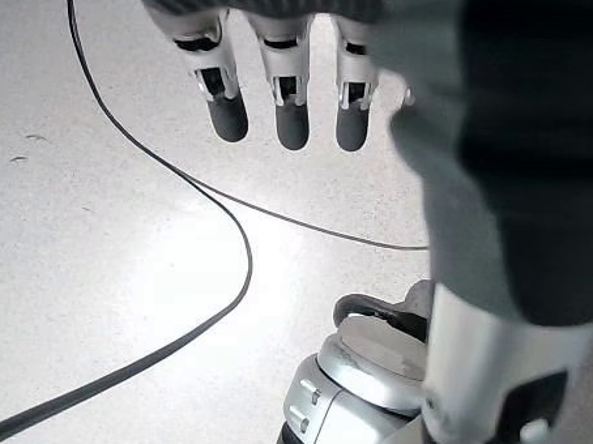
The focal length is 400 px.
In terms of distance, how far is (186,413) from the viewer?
1.974ft

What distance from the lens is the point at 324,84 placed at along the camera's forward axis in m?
0.598

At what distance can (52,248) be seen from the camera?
2.219 feet

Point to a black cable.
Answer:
(169, 350)

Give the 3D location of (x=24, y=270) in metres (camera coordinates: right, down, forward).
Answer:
(-0.447, 0.083, 0.687)

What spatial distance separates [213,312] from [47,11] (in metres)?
0.558

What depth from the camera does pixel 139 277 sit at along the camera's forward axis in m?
0.636

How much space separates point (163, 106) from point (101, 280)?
289 millimetres

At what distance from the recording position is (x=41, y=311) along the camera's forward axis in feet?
2.211

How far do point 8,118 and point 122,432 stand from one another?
54.6 cm

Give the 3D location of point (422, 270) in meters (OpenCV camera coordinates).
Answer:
(0.174, 0.067, 0.543)

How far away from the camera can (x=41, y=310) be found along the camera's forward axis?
26.54 inches

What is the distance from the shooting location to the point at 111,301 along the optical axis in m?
0.644

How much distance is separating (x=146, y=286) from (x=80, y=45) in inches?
15.71

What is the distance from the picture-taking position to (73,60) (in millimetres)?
688
